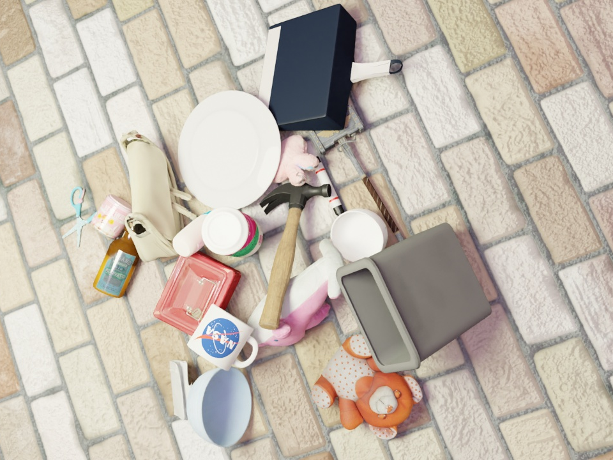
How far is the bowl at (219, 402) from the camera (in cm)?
113.3
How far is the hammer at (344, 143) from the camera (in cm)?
113.5
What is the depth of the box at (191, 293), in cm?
117.7
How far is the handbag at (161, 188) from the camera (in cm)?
117.3
